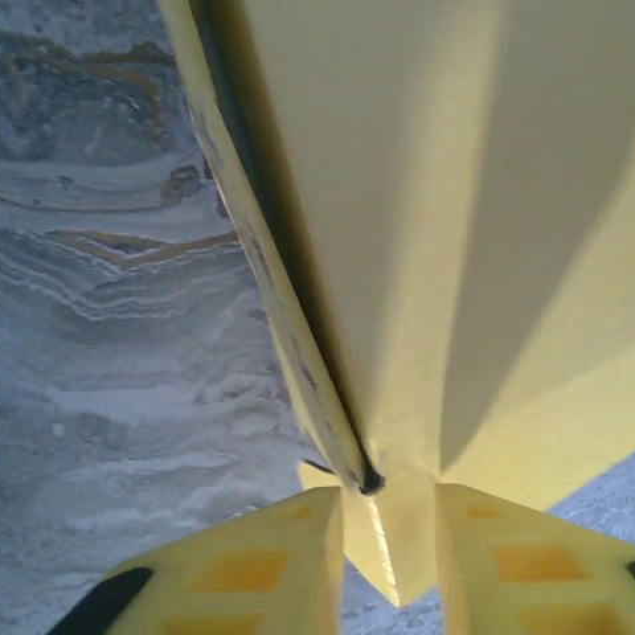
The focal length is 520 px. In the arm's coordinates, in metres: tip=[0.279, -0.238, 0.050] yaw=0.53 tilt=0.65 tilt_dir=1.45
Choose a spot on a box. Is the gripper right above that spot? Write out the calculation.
Box: pixel (478, 199)
Where the gripper would land: (385, 513)
Error right in the image ≈ 0.018 m
Error up in the image ≈ 0.058 m
Image right, in the arm's axes = (cos(yaw), sin(yaw)) = (cos(0.53), sin(0.53)) = (0.863, 0.506)
Image up, in the arm's axes = (-sin(yaw), cos(yaw)) = (-0.506, 0.863)
Move = error right · image right + error up · image up = 0.018 · (0.863, 0.506) + 0.058 · (-0.506, 0.863) = (-0.014, 0.059) m
New position = tip + move = (0.279, -0.238) + (-0.014, 0.059) = (0.265, -0.179) m
Distance to move = √((-0.014)² + 0.059²) = 0.061 m
Lined up (within 0.02 m)? 0.061 ≥ 0.02, so no
